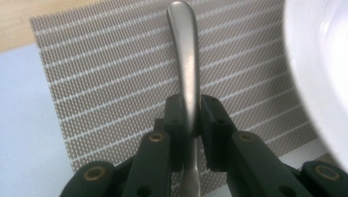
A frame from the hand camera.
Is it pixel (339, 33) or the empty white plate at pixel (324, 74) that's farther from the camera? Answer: pixel (339, 33)
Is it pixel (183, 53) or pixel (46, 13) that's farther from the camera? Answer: pixel (46, 13)
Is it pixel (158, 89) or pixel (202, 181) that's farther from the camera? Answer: pixel (158, 89)
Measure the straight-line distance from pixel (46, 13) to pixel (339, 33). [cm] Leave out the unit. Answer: 20.9
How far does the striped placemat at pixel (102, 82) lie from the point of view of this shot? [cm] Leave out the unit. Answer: 11.5
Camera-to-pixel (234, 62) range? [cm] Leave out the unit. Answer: 12.7
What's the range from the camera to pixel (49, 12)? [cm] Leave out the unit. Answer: 12.3
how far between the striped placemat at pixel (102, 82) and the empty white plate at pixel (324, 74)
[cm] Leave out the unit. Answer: 13.4
